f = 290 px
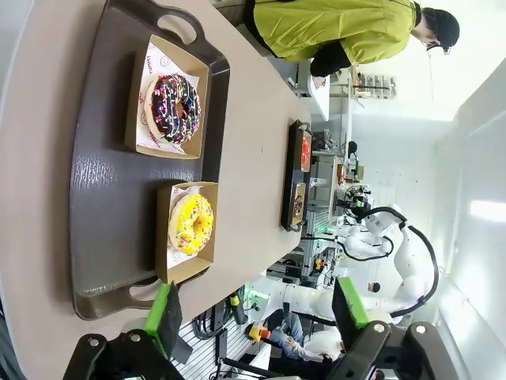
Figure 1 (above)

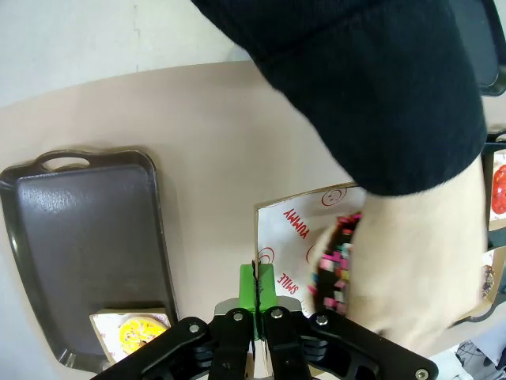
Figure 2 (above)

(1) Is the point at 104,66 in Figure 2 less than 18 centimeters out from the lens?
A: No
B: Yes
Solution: A
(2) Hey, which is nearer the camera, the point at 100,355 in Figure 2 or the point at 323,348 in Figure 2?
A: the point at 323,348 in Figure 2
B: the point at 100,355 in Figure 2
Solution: A
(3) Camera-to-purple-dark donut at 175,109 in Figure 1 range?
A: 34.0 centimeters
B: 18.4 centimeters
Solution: A
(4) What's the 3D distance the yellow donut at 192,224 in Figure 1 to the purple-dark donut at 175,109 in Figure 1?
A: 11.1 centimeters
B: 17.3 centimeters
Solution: B
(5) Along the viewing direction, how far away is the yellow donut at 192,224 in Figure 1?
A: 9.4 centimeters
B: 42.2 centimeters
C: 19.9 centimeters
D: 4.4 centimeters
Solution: B
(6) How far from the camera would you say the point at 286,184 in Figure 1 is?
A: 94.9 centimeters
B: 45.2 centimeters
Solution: A
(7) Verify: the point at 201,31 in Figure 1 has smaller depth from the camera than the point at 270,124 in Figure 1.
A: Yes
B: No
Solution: A
